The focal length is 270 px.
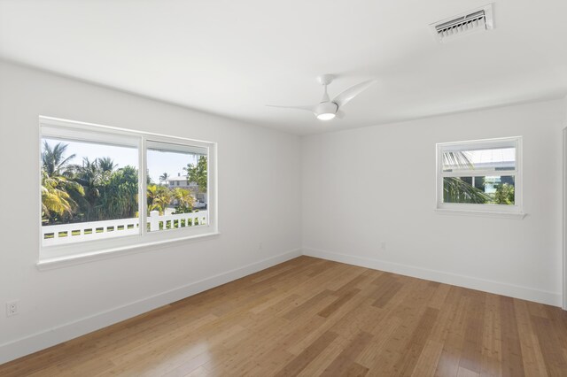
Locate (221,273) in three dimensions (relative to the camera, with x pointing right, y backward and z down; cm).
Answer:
(-93, -403, 126)

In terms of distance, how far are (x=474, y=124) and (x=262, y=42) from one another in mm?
3361

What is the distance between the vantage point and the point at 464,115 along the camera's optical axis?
386 cm

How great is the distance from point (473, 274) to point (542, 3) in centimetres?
343

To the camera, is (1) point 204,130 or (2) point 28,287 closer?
(2) point 28,287

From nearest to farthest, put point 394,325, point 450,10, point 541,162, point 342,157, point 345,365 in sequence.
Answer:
point 450,10 < point 345,365 < point 394,325 < point 541,162 < point 342,157

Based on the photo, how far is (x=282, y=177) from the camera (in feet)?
17.0

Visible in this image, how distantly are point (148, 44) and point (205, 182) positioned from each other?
7.39 feet

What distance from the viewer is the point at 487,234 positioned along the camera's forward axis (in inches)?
146

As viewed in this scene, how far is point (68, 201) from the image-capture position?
9.01ft

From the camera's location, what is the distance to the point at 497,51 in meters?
2.10

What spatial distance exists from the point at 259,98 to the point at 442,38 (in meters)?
1.92

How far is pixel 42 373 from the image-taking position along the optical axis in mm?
2104

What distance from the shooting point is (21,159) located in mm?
2348

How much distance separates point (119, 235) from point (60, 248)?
0.53 metres

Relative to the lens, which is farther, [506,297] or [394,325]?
[506,297]

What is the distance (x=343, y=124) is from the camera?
15.0 feet

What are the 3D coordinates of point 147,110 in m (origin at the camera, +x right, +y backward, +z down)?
(-1.61, -3.20, -0.93)

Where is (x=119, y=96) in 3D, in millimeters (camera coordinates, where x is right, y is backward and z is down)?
(-1790, -2951, -1009)

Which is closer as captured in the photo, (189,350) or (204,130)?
(189,350)

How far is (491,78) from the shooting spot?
8.58 feet

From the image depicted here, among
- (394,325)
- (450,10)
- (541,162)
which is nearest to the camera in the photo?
(450,10)

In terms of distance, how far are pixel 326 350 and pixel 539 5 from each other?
9.37ft
